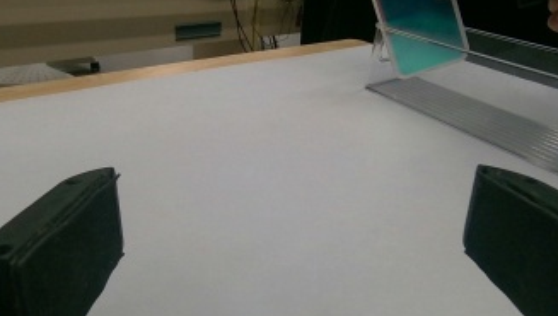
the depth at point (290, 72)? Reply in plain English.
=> It's about 0.469 meters away.
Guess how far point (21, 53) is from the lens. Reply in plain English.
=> Close to 1.174 meters.
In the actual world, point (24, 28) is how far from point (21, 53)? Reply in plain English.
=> I get 0.088 meters.
